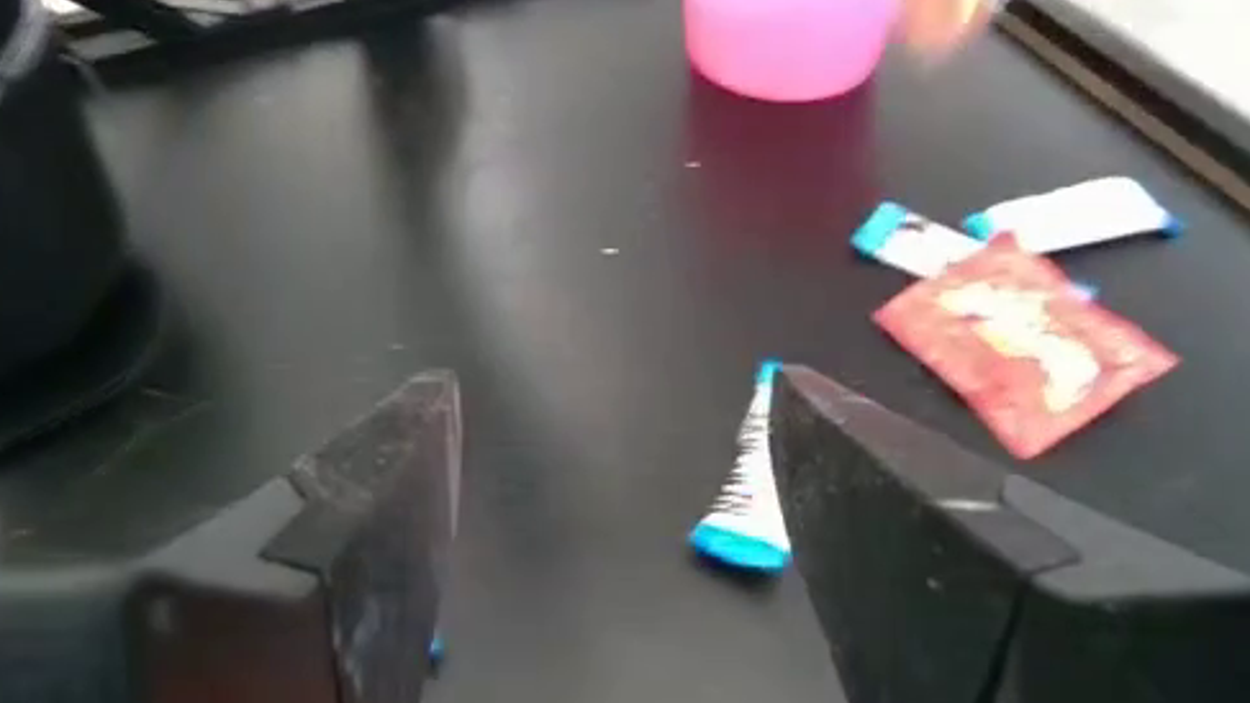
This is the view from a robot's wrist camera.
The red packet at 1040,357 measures 82 millimetres across.
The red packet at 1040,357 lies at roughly 336 millimetres from the camera.
